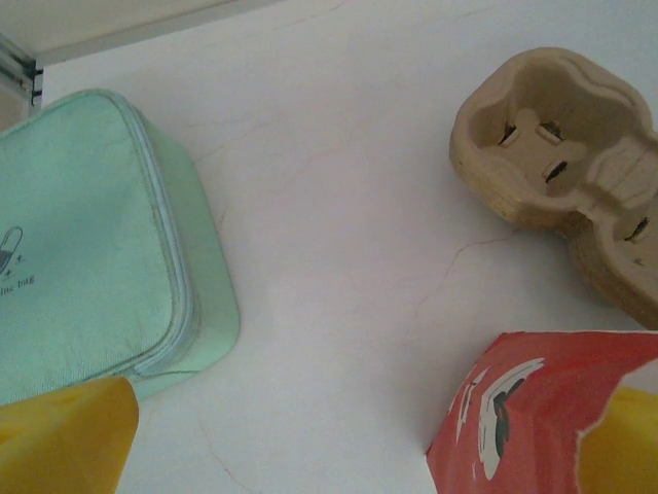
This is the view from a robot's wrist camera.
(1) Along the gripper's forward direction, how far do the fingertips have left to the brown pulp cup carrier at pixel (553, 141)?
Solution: About 0.229m.
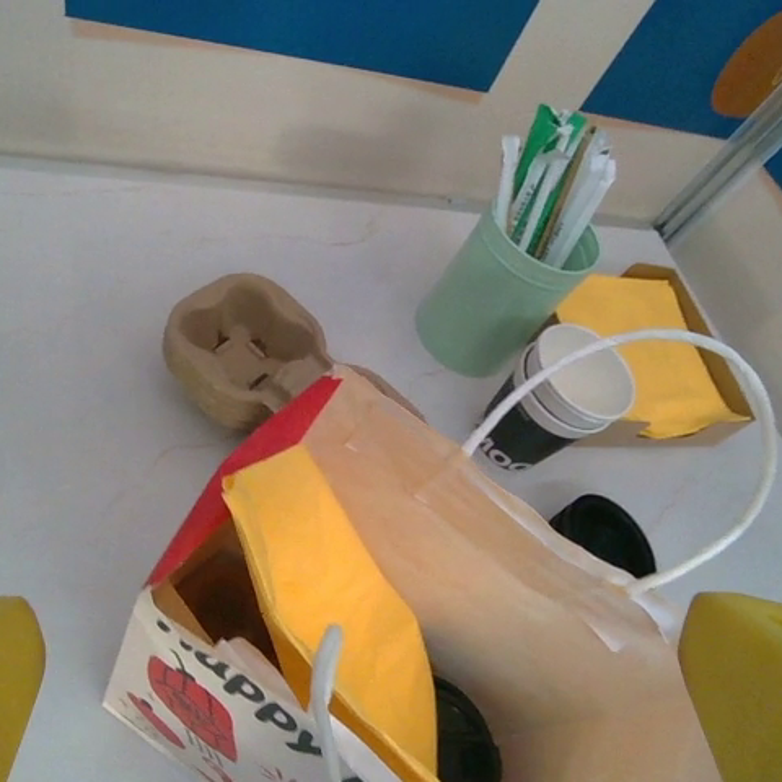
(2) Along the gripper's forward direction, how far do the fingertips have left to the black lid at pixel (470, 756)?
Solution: About 0.144m.
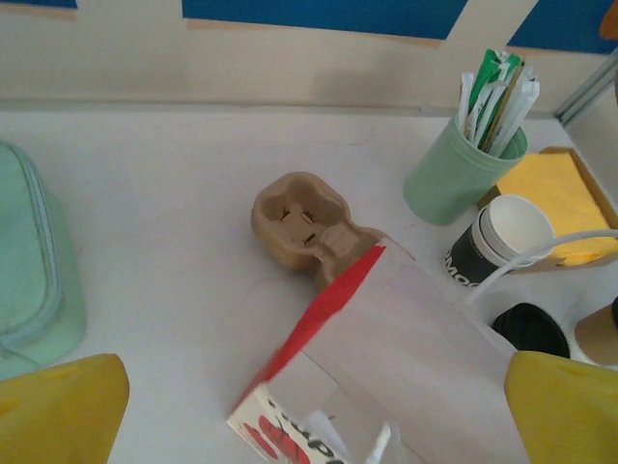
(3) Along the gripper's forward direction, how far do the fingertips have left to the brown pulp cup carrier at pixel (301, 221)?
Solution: About 0.381m.
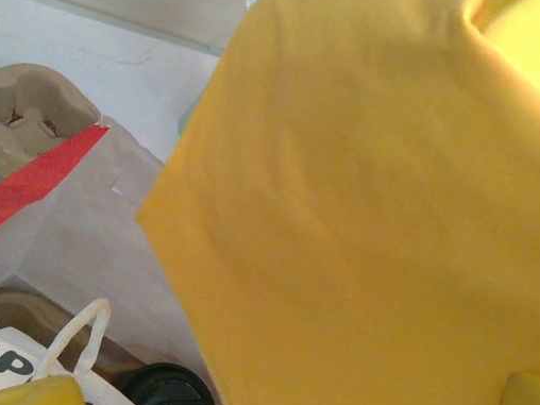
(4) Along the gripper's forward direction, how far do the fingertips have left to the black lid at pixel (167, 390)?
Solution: About 0.160m.
